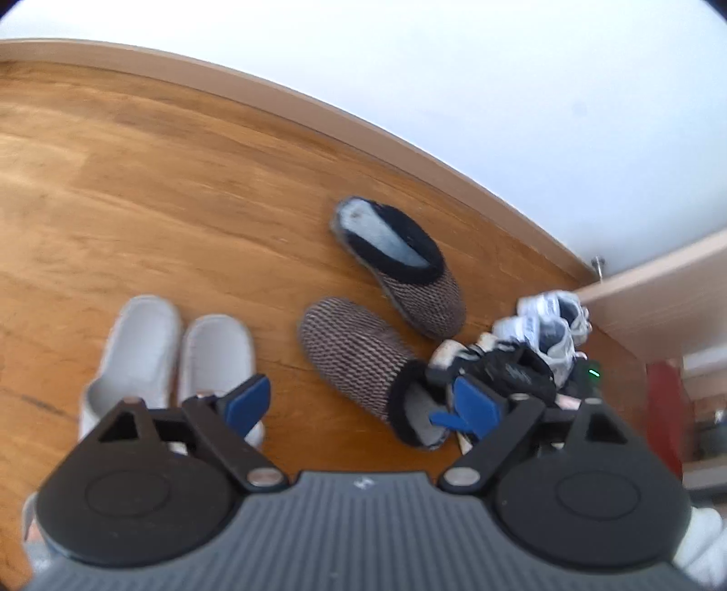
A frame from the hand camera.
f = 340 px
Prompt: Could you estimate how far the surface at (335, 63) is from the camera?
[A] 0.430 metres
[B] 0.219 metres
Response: [A] 0.430 metres

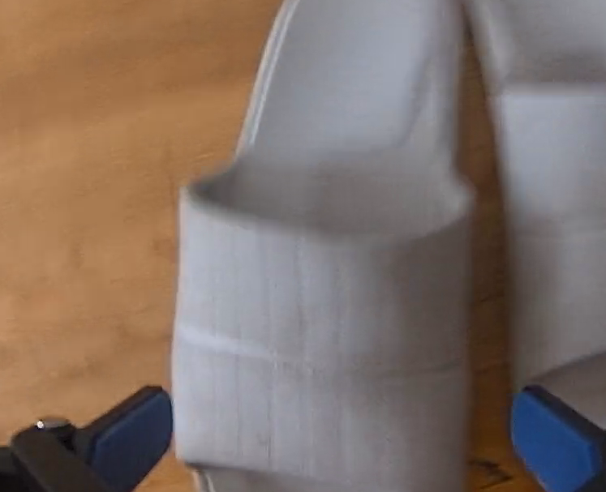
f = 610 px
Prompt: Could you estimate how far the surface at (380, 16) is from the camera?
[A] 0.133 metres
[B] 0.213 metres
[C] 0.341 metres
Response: [B] 0.213 metres

